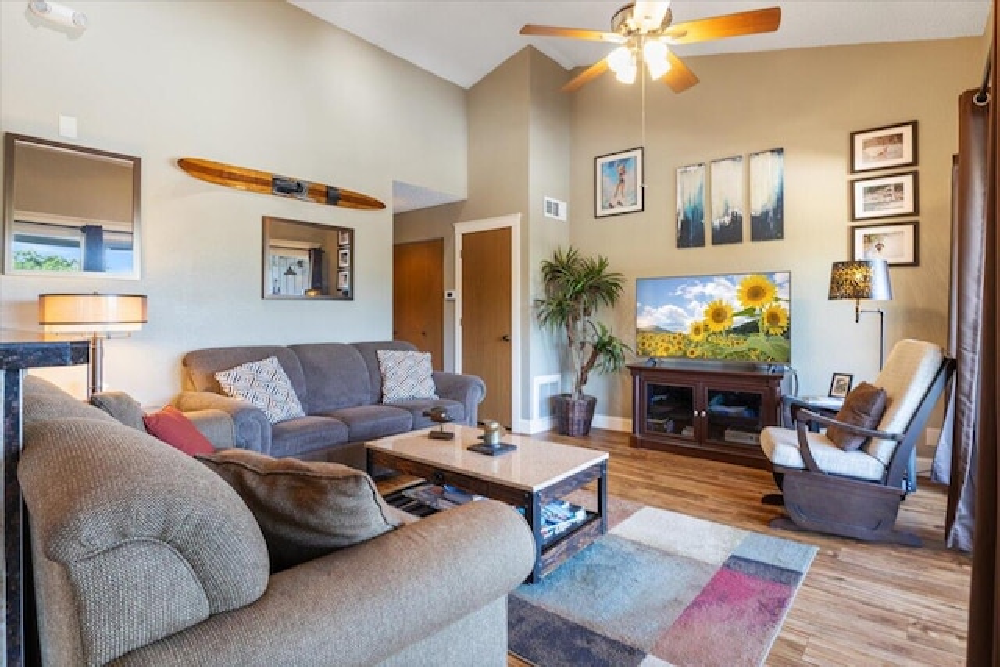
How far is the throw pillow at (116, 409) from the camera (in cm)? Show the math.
Opposite edges: (90, 397), (146, 431)
Actual span ≈ 23.5 cm
Span in pixels = √((146 - 90)² + (431 - 397)²) = 66 px
Focal length ≈ 500 px
Depth = focal length · actual span / span in pixels = 500 · 23.5 / 66 = 178.0 cm
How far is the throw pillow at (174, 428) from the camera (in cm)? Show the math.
Opposite edges: (146, 413), (211, 453)
Actual span ≈ 28.9 cm
Span in pixels = √((211 - 146)² + (453 - 413)²) = 76 px
Depth = focal length · actual span / span in pixels = 500 · 28.9 / 76 = 190.1 cm
